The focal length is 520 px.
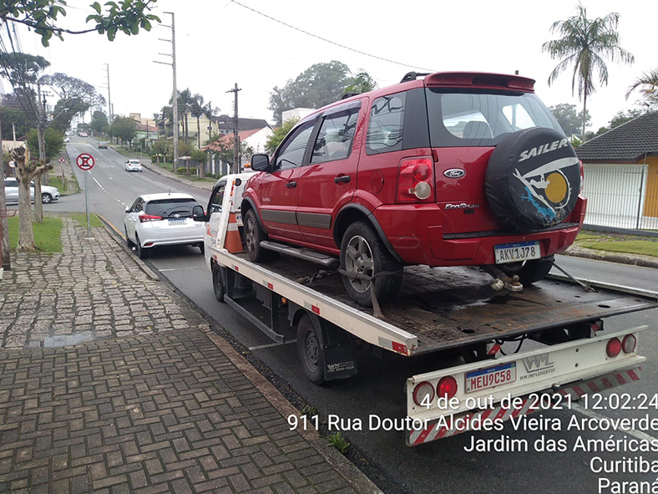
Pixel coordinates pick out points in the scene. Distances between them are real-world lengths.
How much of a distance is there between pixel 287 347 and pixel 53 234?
12417 millimetres

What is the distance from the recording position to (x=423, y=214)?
3637mm

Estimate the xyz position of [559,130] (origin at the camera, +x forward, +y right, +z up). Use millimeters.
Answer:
(4131, 1835, 922)

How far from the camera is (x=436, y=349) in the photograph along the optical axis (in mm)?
3175

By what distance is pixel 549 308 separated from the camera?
4.03 meters

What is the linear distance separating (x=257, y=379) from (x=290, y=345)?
1.29m

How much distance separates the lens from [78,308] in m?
7.73

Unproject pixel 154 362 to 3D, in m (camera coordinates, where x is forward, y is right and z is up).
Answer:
(5.53, -1.86, -1.22)

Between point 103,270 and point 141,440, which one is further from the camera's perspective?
point 103,270

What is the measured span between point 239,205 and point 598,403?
5.27 m

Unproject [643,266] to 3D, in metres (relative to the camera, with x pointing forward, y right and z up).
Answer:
(11.69, 7.07, -0.43)

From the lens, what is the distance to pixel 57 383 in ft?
16.2

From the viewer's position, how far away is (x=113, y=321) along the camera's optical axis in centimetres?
711

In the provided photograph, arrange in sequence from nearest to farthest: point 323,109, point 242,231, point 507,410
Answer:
point 507,410
point 323,109
point 242,231

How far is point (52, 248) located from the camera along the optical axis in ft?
42.9

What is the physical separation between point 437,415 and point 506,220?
1.46m

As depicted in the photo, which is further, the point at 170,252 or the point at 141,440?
the point at 170,252

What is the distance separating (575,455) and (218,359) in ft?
11.6

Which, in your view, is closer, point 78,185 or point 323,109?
point 323,109

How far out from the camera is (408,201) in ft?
12.2

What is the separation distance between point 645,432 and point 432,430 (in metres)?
1.92

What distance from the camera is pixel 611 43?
23.7 meters

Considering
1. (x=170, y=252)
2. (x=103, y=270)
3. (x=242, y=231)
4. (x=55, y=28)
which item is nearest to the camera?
(x=55, y=28)
